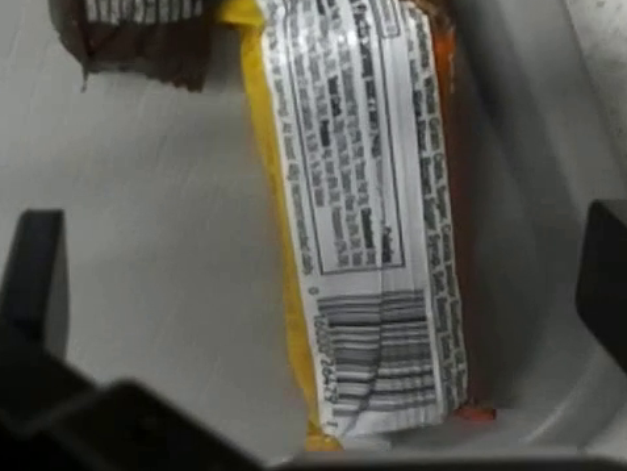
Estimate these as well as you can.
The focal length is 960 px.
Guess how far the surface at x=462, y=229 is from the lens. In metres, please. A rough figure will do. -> approx. 0.23 m
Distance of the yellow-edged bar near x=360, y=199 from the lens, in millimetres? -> approx. 206 mm
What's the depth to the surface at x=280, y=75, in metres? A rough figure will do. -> approx. 0.19 m
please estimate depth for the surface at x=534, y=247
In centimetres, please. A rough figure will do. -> approx. 24 cm
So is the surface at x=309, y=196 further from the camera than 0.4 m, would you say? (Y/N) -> N
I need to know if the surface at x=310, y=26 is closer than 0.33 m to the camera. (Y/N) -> Y
